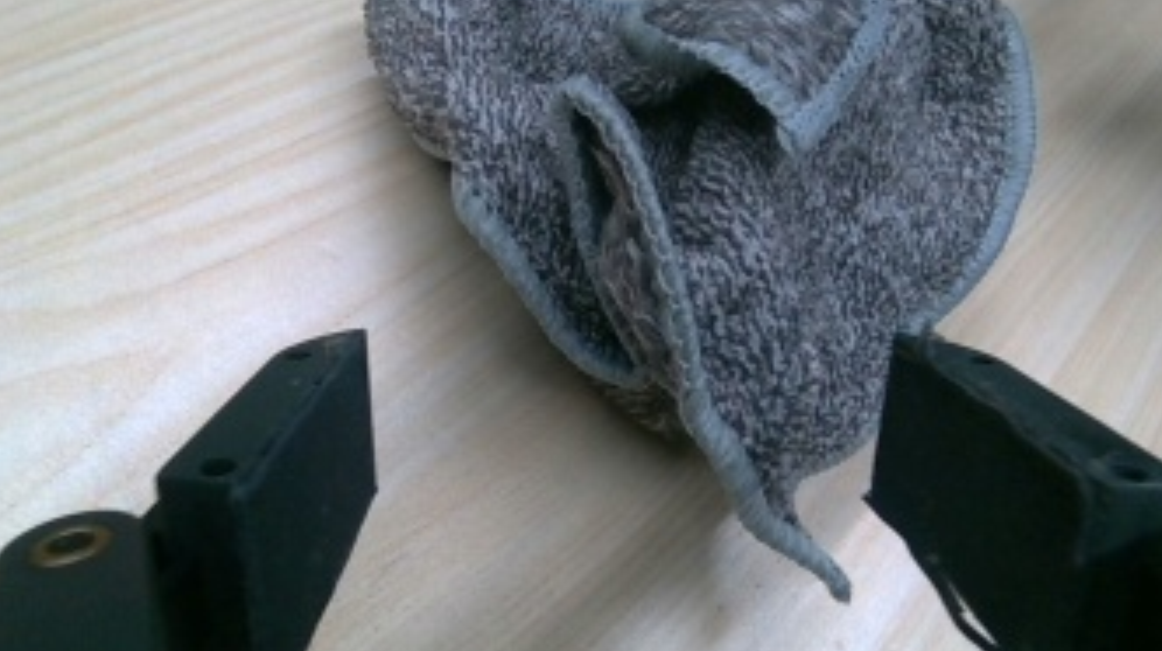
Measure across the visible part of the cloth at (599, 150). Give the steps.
Real size: about 13.8 cm
Opposite edges: (370, 49), (953, 307)
Apparent size = sqrt((953 - 370)^2 + (307 - 49)^2) = 638 px
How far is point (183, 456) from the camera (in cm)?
7.0
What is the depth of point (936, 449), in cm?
8.7
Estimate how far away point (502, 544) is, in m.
0.14
